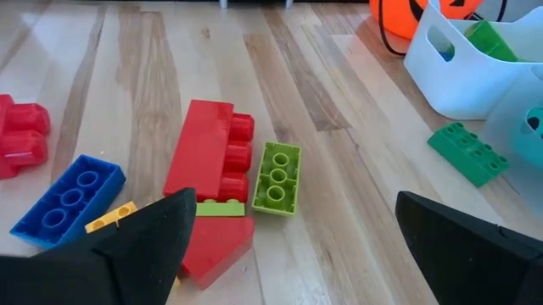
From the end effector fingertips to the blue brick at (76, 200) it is 17.0cm.
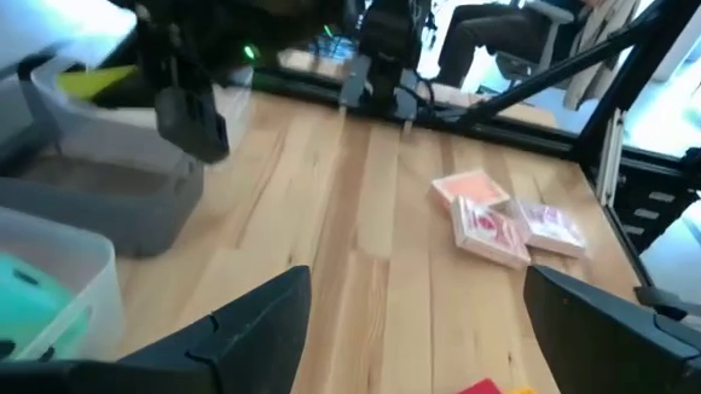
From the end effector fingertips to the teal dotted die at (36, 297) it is 25.6cm.
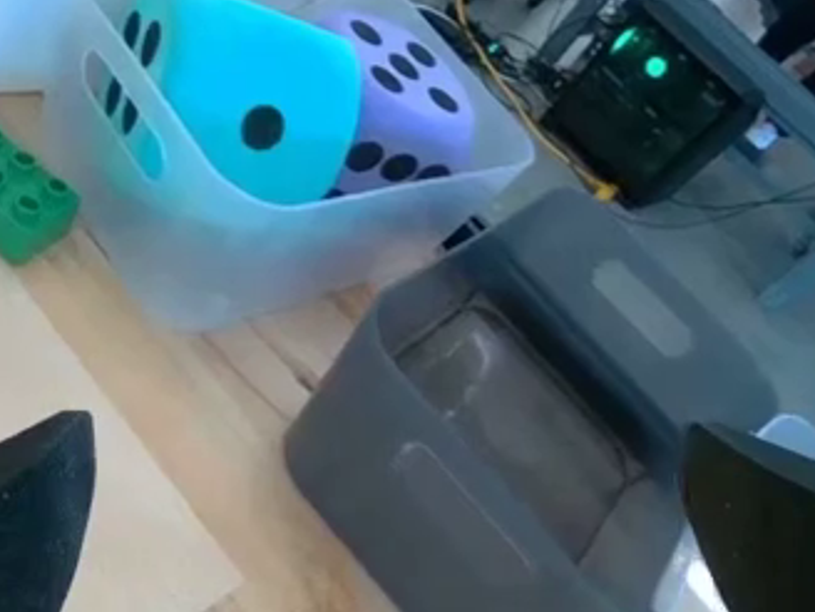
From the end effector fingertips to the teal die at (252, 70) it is 20.7cm.
